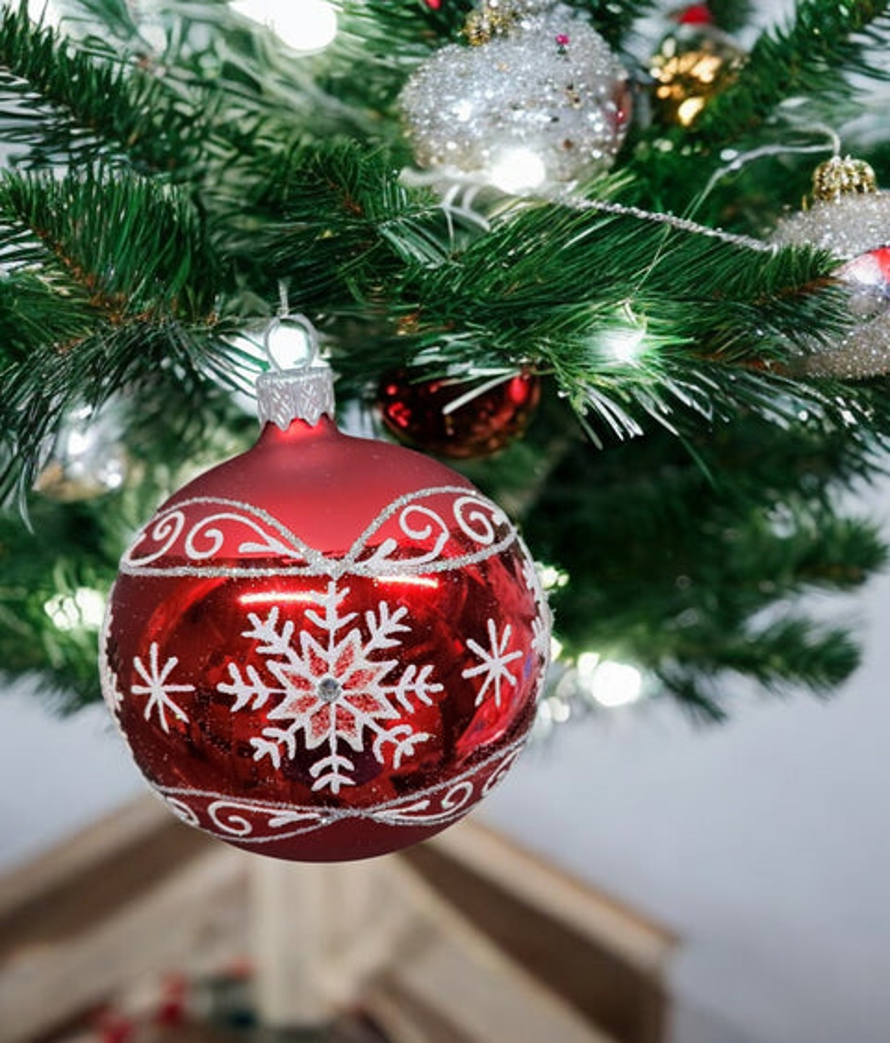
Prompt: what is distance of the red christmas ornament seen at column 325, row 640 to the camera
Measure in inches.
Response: 13.8 in

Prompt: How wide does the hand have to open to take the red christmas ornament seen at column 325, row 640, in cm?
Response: 8.7 cm

